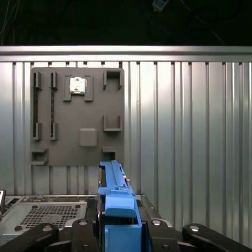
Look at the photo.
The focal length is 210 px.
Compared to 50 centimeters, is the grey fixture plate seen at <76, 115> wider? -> no
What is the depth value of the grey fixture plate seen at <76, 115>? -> Approximately 46.0 centimeters.
